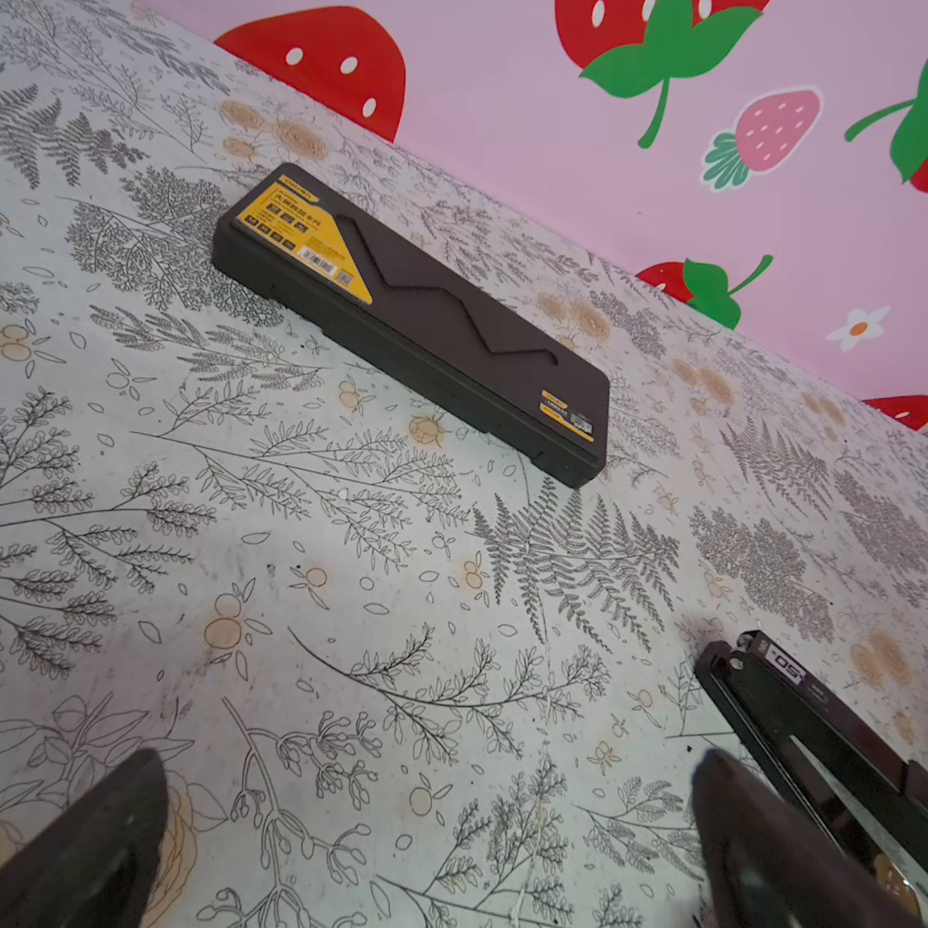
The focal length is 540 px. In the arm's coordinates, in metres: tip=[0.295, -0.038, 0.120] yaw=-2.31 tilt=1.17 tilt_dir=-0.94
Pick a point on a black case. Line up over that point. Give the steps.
Black case: at (432, 330)
Spot straight below the gripper: (278, 847)
Gap right in the image: about 0.042 m
Gap up in the image: about 0.230 m
Image right, in the arm's axes = (cos(yaw), sin(yaw)) = (cos(-2.31), sin(-2.31)) = (-0.674, -0.739)
Image up, in the arm's axes = (-sin(yaw), cos(yaw)) = (0.739, -0.674)
Move = gap right * image right + gap up * image up = 0.042 * (-0.674, -0.739) + 0.230 * (0.739, -0.674) = (0.142, -0.186) m
Goal = tip + move = (0.295, -0.038) + (0.142, -0.186) = (0.437, -0.224) m
Length of the move = sqrt(0.142^2 + (-0.186)^2) = 0.234 m
Lined up to begin with (within 0.02 m)? 0.234 >= 0.02, so no
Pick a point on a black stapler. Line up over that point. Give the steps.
Black stapler: at (780, 708)
Spot straight below the gripper: (278, 847)
Gap right in the image: about 0.243 m
Gap up in the image: about 0.060 m
Image right, in the arm's axes = (cos(yaw), sin(yaw)) = (cos(-2.31), sin(-2.31)) = (-0.674, -0.739)
Image up, in the arm's axes = (-sin(yaw), cos(yaw)) = (0.739, -0.674)
Move = gap right * image right + gap up * image up = 0.243 * (-0.674, -0.739) + 0.060 * (0.739, -0.674) = (-0.119, -0.220) m
Goal = tip + move = (0.295, -0.038) + (-0.119, -0.220) = (0.176, -0.258) m
Length of the move = sqrt((-0.119)^2 + (-0.220)^2) = 0.250 m
Lined up to begin with (within 0.02 m)? 0.250 >= 0.02, so no
